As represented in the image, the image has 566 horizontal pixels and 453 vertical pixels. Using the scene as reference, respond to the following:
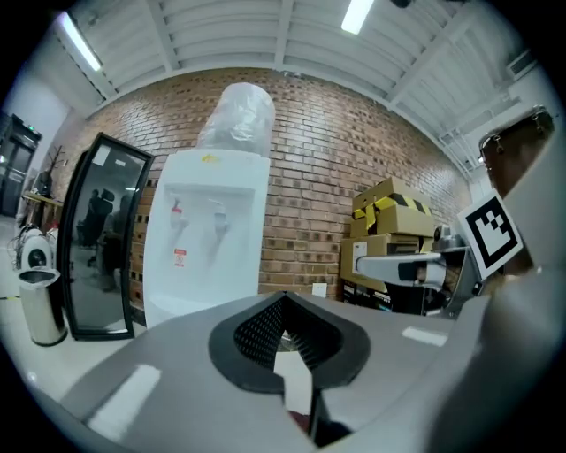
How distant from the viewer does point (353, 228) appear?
67.2 centimetres

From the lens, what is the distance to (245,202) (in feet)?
1.069

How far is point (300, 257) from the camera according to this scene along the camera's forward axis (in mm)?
719

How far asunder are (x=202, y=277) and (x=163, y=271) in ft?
0.377

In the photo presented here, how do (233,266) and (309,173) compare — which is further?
(309,173)

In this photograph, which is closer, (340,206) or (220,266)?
(220,266)

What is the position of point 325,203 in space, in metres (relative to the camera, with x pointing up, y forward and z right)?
(0.133, 0.784, 0.261)

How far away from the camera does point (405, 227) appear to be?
41.0 cm

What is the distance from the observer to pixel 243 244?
0.309 metres

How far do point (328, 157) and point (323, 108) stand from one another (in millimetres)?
568

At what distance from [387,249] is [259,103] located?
29.63 inches

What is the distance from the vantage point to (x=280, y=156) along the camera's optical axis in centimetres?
78.9

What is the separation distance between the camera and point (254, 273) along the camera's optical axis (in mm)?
277

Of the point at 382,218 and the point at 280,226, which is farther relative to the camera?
the point at 280,226

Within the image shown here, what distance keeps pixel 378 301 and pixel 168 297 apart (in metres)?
0.709

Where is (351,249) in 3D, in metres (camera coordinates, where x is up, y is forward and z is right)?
(-0.120, 0.638, 0.358)

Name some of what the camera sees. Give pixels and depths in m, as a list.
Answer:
- dispenser (208, 238): 0.301 m

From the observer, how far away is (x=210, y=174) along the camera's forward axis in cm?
28.8
